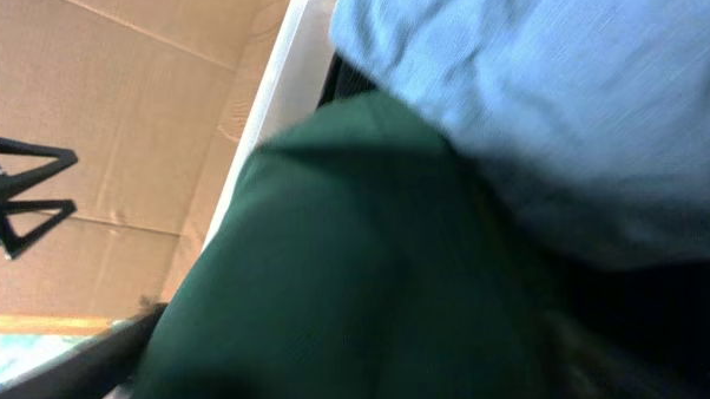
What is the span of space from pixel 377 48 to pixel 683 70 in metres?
0.091

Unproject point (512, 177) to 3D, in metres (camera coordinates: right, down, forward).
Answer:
(0.053, -0.007, 0.128)

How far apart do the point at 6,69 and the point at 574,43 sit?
0.858m

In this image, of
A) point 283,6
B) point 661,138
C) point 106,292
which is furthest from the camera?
point 106,292

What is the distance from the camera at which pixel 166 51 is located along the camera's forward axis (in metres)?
0.748

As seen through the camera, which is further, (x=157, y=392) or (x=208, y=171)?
(x=208, y=171)

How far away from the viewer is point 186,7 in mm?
745

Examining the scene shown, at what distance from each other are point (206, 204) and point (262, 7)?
41.2 cm

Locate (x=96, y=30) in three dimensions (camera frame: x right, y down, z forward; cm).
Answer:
(-46.7, -30.5, 68.4)

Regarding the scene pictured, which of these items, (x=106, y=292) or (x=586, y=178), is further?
(x=106, y=292)

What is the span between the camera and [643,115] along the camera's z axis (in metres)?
0.093

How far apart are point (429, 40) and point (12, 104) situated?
0.816 m

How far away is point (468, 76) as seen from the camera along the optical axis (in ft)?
0.409

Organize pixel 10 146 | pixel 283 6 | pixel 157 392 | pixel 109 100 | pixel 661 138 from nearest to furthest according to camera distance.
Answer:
pixel 157 392
pixel 661 138
pixel 10 146
pixel 283 6
pixel 109 100

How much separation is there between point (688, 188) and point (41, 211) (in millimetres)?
539

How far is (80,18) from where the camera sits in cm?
66.8

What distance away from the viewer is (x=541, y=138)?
0.115 meters

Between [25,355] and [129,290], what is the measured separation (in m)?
0.214

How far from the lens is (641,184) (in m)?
0.101

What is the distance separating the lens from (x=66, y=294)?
0.775 metres

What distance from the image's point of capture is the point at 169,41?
0.746 m

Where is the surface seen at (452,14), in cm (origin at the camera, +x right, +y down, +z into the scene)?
(3.0, -5.7, 11.7)

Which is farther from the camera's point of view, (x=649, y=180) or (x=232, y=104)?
(x=232, y=104)
